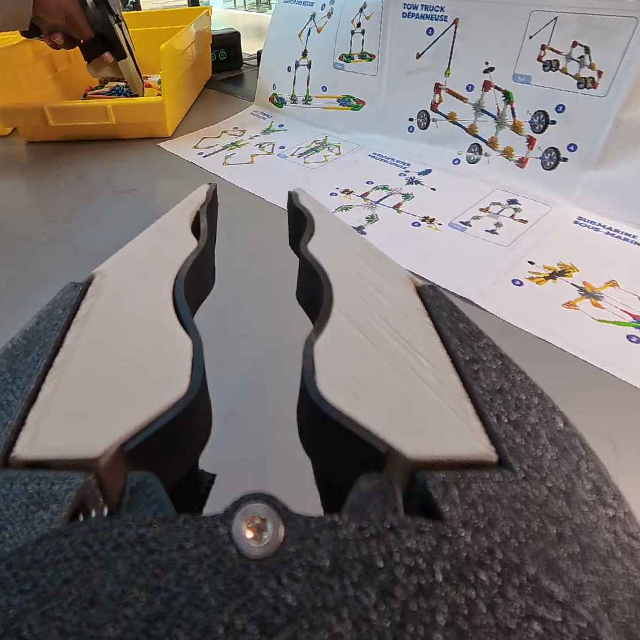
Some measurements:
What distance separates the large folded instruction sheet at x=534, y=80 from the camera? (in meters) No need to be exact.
The depth is 0.35 m.
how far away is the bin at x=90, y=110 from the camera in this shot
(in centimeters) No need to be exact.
The bin at x=90, y=110 sits about 44 cm away.
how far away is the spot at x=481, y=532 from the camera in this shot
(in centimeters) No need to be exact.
The depth is 6 cm.
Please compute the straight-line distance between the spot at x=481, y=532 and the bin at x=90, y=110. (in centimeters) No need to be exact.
Roughly 53 cm.
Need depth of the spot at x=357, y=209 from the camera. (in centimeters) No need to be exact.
The spot at x=357, y=209 sits about 37 cm away.
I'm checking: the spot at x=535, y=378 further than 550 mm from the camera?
no
